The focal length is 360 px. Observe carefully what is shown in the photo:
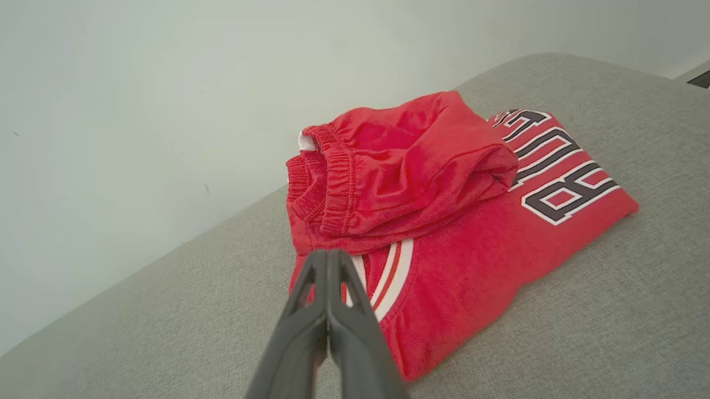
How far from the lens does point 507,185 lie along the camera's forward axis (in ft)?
0.739

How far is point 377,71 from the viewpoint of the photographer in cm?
60.6

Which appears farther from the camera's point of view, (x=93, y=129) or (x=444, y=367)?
(x=93, y=129)

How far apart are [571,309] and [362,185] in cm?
13.5

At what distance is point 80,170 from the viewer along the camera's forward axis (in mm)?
583

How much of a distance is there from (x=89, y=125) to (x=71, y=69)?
85mm

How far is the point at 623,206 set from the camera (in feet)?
0.686

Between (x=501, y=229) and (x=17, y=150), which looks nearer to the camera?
(x=501, y=229)

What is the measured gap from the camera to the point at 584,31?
64.0cm

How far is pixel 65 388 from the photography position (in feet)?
1.126

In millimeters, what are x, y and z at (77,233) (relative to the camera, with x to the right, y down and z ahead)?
(-512, 62, 631)

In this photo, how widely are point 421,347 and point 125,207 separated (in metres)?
0.628

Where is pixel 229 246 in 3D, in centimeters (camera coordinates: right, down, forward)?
(-14.8, 5.6, 41.5)

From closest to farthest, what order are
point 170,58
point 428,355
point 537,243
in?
point 428,355 → point 537,243 → point 170,58

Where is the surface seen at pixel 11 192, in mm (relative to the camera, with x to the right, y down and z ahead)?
(-587, -14, 576)

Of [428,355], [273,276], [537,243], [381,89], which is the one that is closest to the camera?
[428,355]

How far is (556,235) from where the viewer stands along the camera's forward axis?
212mm

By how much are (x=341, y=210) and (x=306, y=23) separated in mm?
424

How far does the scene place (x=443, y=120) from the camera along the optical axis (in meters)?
0.234

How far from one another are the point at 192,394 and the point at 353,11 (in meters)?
0.539

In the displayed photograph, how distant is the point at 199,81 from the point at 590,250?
1.827ft

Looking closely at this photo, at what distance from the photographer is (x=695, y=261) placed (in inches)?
7.15

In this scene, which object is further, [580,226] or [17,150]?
[17,150]
